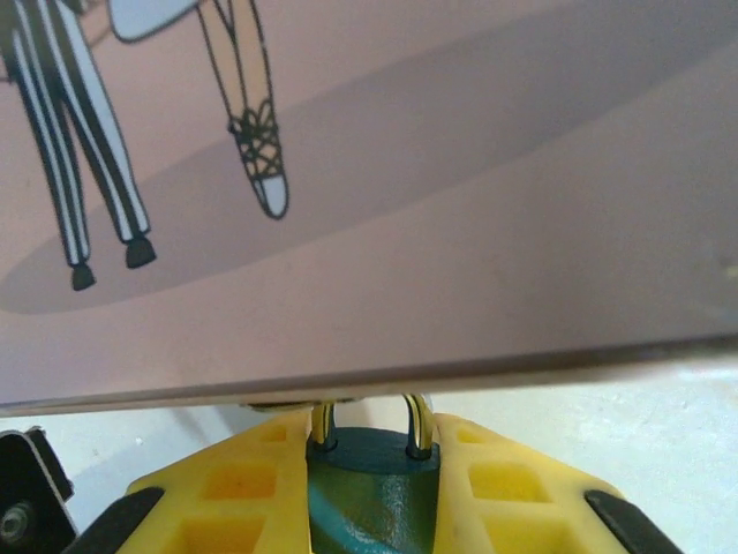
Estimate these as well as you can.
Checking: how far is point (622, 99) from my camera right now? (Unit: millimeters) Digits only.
31
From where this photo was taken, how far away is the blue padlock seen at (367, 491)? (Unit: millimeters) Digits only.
70
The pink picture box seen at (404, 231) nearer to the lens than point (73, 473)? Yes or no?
yes
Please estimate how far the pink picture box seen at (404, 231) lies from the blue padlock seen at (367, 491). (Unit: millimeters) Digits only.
47
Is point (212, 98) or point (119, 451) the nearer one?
point (212, 98)
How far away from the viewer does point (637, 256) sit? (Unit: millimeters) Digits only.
32
